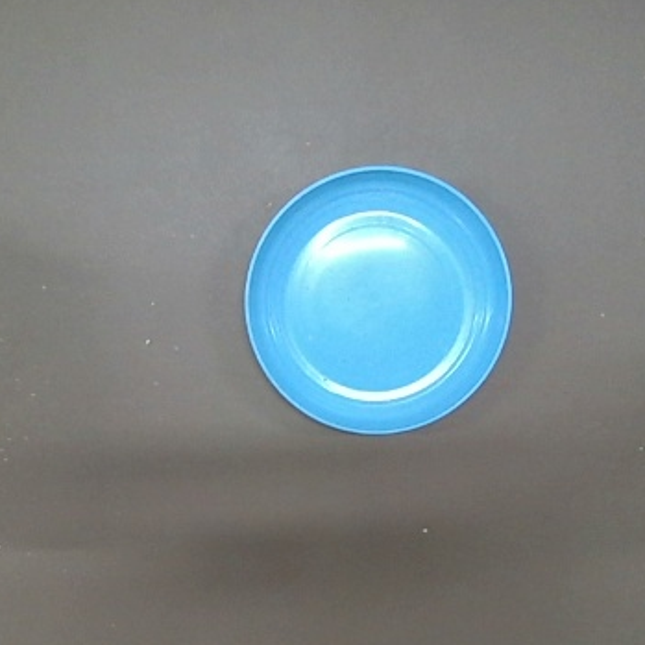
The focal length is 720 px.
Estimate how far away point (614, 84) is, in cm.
52.7
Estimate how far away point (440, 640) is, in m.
0.599
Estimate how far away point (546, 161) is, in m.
0.536
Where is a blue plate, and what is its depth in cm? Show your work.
Position in the image: (379, 291)
Edge pixels: (378, 167), (378, 433)
Apparent size = 433 - 167 = 266 px
Actual size ≈ 19.9 cm
Depth = focal length × actual size / apparent size = 720 × 19.9 / 266 = 53.9 cm
